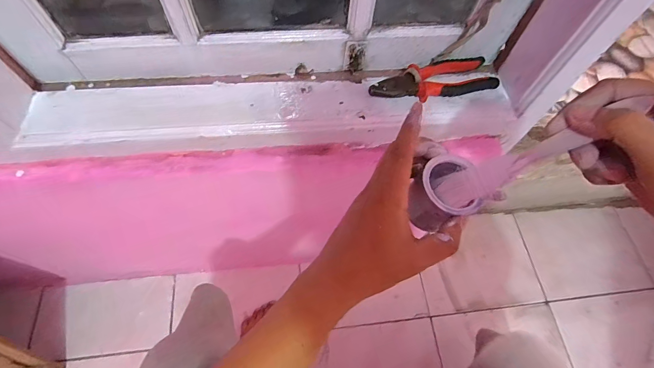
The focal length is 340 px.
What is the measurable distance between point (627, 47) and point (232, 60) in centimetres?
94.6

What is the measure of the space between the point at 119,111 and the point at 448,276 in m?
0.785

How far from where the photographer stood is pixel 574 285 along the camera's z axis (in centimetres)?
85.0

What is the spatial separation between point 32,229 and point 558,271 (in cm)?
126.1

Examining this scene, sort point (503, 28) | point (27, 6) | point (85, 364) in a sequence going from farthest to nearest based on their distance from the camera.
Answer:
1. point (85, 364)
2. point (503, 28)
3. point (27, 6)

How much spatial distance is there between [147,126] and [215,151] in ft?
0.287

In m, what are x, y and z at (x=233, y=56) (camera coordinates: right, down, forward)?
(-0.122, -0.167, 0.445)

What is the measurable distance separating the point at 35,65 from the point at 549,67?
0.622 metres

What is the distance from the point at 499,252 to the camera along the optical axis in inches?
35.85

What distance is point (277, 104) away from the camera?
1.429 ft

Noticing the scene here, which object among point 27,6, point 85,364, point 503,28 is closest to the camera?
point 27,6

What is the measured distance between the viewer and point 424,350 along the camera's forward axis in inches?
31.28

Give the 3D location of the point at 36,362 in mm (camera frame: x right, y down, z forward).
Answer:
(-585, 360, 687)

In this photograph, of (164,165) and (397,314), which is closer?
(164,165)

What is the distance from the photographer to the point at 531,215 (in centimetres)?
94.3

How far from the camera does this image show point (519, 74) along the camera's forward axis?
435mm

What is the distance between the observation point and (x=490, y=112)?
0.464 meters

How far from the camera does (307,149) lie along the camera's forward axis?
0.458 meters

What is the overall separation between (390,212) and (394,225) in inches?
0.40

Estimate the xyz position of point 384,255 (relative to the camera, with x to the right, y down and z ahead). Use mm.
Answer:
(44, 55, 260)

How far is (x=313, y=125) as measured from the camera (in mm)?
433

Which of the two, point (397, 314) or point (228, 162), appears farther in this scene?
point (397, 314)

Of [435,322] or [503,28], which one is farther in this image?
[435,322]
